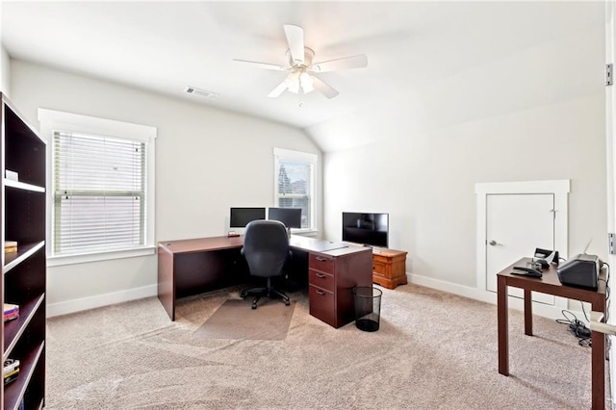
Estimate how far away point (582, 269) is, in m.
1.715
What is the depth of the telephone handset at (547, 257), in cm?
236.3
